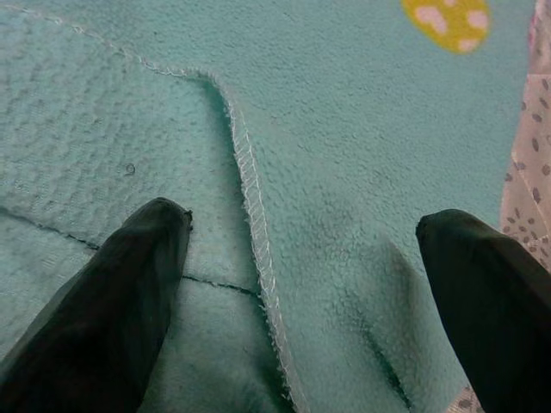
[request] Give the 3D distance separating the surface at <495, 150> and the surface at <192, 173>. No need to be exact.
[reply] 14 cm
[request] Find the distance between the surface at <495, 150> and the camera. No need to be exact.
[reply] 17 cm
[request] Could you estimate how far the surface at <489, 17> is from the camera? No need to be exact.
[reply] 21 cm
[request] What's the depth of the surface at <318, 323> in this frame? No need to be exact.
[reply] 10 cm
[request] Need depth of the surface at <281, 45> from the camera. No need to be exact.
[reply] 13 cm
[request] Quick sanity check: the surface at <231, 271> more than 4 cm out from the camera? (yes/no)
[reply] yes
